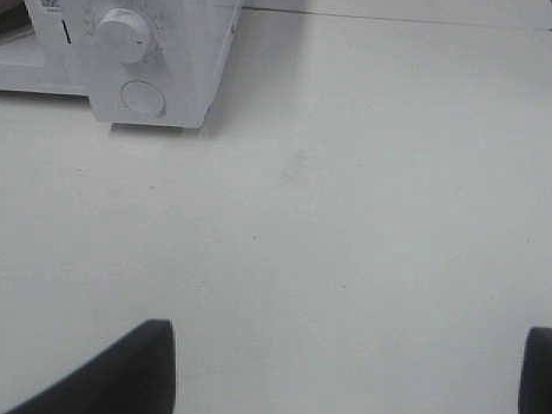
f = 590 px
> Ignoring the half of the frame that the button seen at (140,97) is in, which half remains to look at, right or left?
right
> In a 1x2 grid whose cells are indexed by increasing x, which cell contains the button seen at (140,97), column 1 or column 0?
column 0
